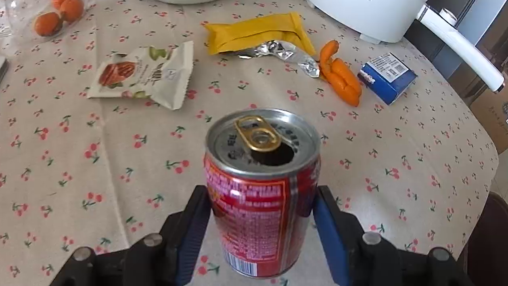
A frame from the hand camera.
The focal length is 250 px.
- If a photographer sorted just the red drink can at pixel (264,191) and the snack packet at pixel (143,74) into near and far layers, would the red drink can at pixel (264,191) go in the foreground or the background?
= the foreground
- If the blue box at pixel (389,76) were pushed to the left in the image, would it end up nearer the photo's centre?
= yes
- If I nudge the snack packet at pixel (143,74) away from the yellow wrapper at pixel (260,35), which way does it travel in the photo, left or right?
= left
